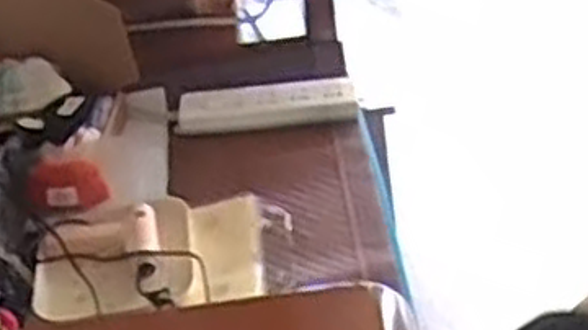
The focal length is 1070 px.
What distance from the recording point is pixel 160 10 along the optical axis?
1.40 meters

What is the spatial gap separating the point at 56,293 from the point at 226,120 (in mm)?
310

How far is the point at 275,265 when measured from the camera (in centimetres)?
111.1

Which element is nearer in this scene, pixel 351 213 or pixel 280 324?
pixel 280 324

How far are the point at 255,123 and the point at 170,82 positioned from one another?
12.2cm

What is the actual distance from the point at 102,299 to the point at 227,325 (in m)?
0.29

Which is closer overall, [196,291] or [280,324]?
[280,324]

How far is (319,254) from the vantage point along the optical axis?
111.5 centimetres

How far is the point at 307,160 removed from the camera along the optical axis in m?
1.24

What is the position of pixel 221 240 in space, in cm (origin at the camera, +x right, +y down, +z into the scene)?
(-7.6, 7.9, 113.2)

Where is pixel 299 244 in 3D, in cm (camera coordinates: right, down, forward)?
(0.6, 8.2, 113.3)

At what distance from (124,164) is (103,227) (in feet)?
0.36

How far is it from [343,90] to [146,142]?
24.3 centimetres

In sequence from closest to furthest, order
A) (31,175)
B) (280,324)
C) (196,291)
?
(280,324) < (196,291) < (31,175)

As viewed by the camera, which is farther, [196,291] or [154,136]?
[154,136]

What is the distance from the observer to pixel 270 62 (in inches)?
53.20

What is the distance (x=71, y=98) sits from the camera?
123.4 cm

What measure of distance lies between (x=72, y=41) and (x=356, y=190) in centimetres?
38.6

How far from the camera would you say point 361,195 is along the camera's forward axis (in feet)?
3.86

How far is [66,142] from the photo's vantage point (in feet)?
4.01

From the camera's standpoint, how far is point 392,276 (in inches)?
42.85

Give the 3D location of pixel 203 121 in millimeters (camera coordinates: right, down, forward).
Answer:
(-108, -52, 1285)

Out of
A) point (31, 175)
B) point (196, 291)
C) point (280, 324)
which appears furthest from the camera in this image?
point (31, 175)
